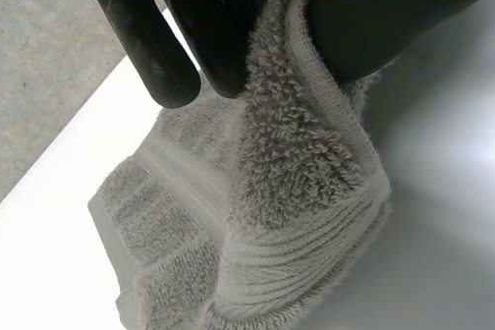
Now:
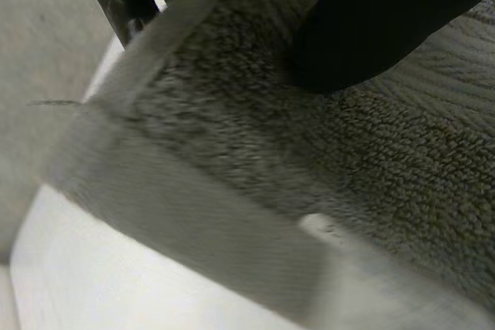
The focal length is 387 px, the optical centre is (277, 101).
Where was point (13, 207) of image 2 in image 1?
out of view
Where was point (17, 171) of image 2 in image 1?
out of view
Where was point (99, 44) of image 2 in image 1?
[68, 111]
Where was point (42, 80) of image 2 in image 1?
[11, 133]
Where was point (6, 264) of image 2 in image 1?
out of view
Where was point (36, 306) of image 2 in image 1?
out of view
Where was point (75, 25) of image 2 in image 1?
[51, 93]
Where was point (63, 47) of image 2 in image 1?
[36, 109]
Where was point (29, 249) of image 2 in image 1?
out of view
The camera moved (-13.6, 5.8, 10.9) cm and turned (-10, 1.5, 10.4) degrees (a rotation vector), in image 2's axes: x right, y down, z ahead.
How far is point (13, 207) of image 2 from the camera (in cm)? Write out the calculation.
In image 1: out of view, so can't triangulate
Depth ≈ 57.4 cm
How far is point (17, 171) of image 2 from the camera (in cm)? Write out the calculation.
In image 1: out of view, so can't triangulate
Depth ≈ 57.1 cm
